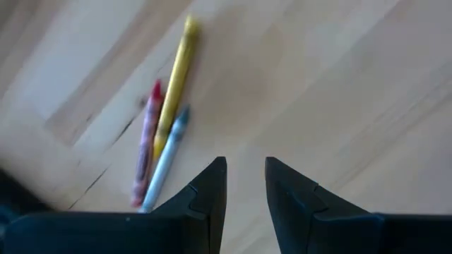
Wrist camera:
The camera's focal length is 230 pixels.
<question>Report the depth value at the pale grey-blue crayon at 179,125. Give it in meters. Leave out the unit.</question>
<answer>0.152</answer>
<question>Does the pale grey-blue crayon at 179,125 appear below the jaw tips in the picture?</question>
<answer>no</answer>
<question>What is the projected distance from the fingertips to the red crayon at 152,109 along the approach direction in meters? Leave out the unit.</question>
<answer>0.048</answer>
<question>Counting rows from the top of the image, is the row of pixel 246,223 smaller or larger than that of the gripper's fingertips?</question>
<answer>larger</answer>
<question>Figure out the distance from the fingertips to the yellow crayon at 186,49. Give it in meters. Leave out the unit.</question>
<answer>0.082</answer>
